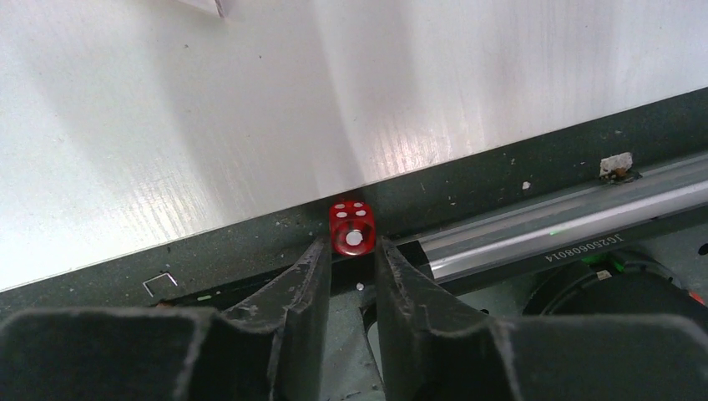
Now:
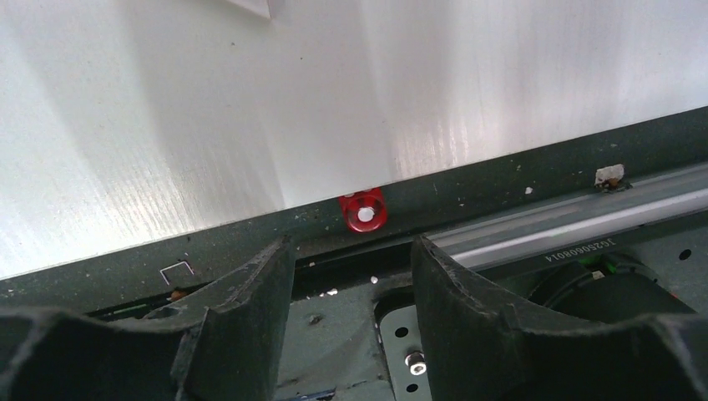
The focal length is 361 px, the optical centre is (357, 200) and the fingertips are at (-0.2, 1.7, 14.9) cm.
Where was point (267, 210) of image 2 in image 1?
[246, 216]
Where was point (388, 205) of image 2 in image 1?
[373, 208]
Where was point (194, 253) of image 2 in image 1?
[176, 264]
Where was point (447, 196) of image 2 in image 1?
[437, 195]
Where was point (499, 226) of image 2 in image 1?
[495, 225]
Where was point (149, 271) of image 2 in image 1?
[132, 284]
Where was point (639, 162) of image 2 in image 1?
[649, 149]
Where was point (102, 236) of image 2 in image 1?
[78, 250]
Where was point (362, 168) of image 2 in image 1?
[337, 169]
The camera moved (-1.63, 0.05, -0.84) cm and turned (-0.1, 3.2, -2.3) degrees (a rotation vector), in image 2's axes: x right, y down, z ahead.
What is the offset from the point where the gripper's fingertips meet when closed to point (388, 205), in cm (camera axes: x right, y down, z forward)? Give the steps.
Same point in image 1: (373, 208)
Lens distortion: small
Corrected for the turn = (373, 208) rotated by (0.1, -3.2, 2.3) degrees = (353, 208)
Shift in x = 353 - 388 = -35 px
Pixels from centre = 353 - 357 = -4 px
Depth = (focal length · move right - pixels from centre · move ahead) / shift = (361 · (-1.63) - (-4) · (-0.84)) / (-35) = (-588.43 - 3.36) / (-35) = -591.79 / (-35) = 16.9 cm
Right of the camera = (x - centre x) · depth / focal length = (388 - 357) · 16.9 / 361 = 1.5 cm
Down from the camera = (y - centre y) · depth / focal length = (205 - 200) · 16.9 / 361 = 0.2 cm
From the fingertips = (right, down, depth) - fingertips = (1.5, 0.2, 16.9) - (-0.2, 1.7, 14.9) = (1.7, -1.5, 2.0) cm
Between the fingers? no
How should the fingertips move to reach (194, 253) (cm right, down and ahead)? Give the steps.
Same point in image 1: (176, 264)
Lens distortion: small
Corrected for the turn = (176, 264) rotated by (0.1, -3.2, 2.3) degrees = (148, 257)
Shift in x = 148 - 194 = -46 px
Pixels from centre = 148 - 357 = -209 px
Depth = (focal length · move right - pixels from centre · move ahead) / shift = (361 · (-1.63) - (-209) · (-0.84)) / (-46) = (-588.43 - 175.56) / (-46) = -763.99 / (-46) = 16.6 cm
Right of the camera = (x - centre x) · depth / focal length = (194 - 357) · 16.6 / 361 = -7.5 cm
Down from the camera = (y - centre y) · depth / focal length = (253 - 200) · 16.6 / 361 = 2.4 cm
From the fingertips = (right, down, depth) - fingertips = (-7.5, 2.4, 16.6) - (-0.2, 1.7, 14.9) = (-7.3, 0.7, 1.7) cm
Between the fingers? no
